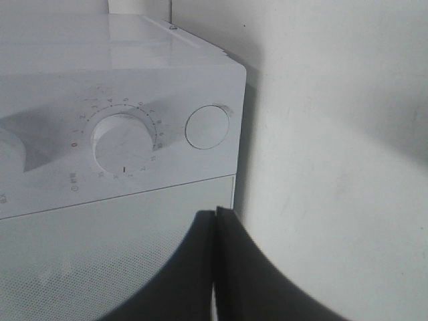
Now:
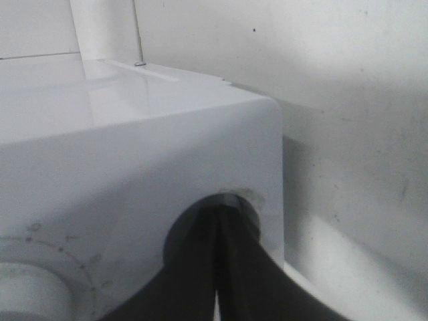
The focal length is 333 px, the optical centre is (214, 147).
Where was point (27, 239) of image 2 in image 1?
[137, 107]
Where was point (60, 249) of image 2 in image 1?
[147, 114]
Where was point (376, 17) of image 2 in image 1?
[287, 37]
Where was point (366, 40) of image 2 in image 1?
[283, 46]
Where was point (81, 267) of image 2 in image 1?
[153, 124]
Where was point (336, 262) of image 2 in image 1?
[263, 148]
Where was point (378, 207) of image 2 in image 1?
[280, 120]
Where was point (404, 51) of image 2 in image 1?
[293, 54]
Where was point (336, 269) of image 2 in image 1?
[263, 152]
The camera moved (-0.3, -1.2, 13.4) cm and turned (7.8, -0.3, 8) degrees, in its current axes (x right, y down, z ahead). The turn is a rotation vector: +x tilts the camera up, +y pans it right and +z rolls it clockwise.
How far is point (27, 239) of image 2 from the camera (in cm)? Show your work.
In image 1: (137, 107)
Lens distortion: small
With the camera's turn undone = (137, 107) rotated by (-7.8, 0.3, -8) degrees = (138, 163)
Parallax in x = 138 - 27 = 111 px
Pixels from centre = 138 - 214 = -76 px
Depth = (focal length * move right - pixels from centre * move ahead) / parallax = (333 * (-0.3) - (-76) * 13.4) / 111 = (-99.9 - (-1018.4)) / 111 = 918.5 / 111 = 8.3 cm
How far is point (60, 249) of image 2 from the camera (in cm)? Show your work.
In image 1: (147, 114)
Lens distortion: small
With the camera's turn undone = (147, 114) rotated by (-7.8, 0.3, -8) degrees = (148, 169)
Parallax in x = 148 - 60 = 88 px
Pixels from centre = 148 - 214 = -66 px
Depth = (focal length * move right - pixels from centre * move ahead) / parallax = (333 * (-0.3) - (-66) * 13.4) / 88 = (-99.9 - (-884.4)) / 88 = 784.5 / 88 = 8.9 cm
